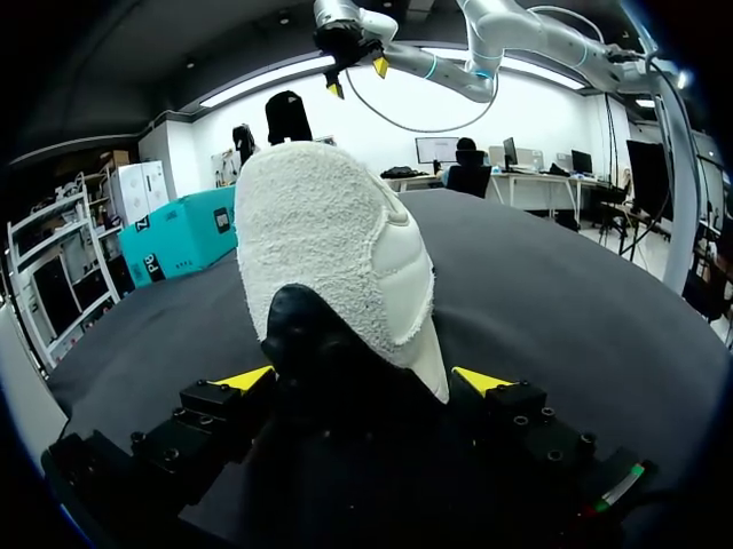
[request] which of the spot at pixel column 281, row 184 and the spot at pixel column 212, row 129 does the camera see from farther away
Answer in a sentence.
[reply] I'd go with the spot at pixel column 212, row 129.
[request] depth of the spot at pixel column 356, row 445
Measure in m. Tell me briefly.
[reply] 0.09 meters or so.
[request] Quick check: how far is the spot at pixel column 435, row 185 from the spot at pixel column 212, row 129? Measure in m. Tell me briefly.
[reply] Straight line: 3.42 meters.
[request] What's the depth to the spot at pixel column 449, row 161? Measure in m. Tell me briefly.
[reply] Roughly 2.74 meters from the viewpoint.
